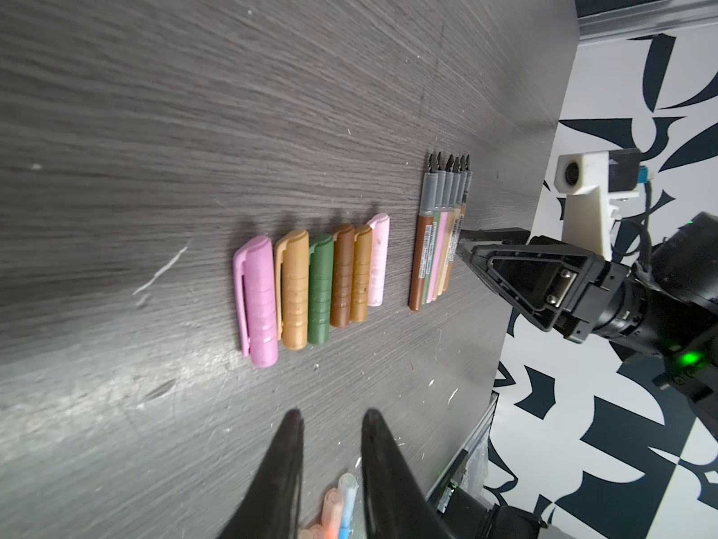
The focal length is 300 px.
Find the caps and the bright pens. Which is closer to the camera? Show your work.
Caps: at (320, 289), depth: about 16.3 cm
Bright pens: at (335, 513), depth: about 23.2 cm
Depths: 16.3 < 23.2
Closer to the camera: caps
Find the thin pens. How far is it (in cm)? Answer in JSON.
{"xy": [432, 261], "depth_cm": 26.3}
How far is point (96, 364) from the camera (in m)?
0.10
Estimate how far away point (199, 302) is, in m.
0.13
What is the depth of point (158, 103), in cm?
10.0
